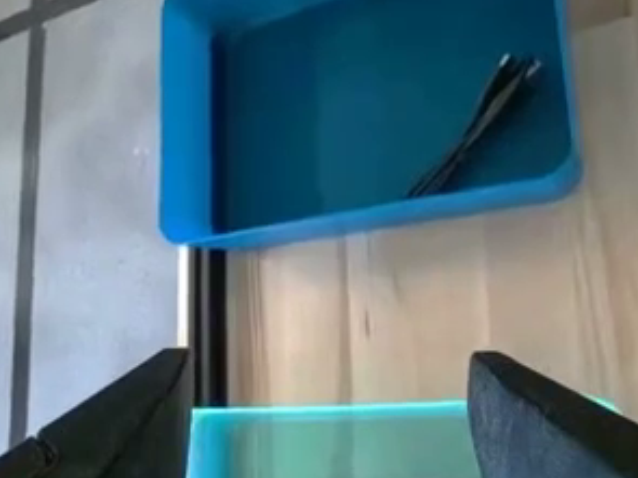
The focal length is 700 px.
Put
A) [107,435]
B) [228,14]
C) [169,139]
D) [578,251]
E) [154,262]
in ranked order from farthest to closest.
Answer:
[154,262] > [228,14] > [169,139] > [578,251] > [107,435]

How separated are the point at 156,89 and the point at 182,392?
6.164 ft

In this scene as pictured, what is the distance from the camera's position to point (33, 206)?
6.729ft

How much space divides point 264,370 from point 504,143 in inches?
8.27

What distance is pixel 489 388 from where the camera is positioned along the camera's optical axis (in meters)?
0.099

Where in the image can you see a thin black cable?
(494, 100)

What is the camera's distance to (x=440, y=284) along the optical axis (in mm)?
421

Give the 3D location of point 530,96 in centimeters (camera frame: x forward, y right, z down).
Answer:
(41.5, 12.1, -8.1)

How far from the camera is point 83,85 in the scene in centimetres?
204.7

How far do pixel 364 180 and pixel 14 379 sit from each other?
1787mm

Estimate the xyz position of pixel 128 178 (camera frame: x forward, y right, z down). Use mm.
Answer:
(1860, -513, -161)

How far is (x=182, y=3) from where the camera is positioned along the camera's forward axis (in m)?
0.496

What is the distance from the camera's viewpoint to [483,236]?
415 mm

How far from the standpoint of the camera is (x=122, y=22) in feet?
6.624

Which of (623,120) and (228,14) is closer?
(623,120)

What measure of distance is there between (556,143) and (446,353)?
13.3 centimetres

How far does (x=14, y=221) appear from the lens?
2087mm

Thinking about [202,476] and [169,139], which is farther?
[169,139]
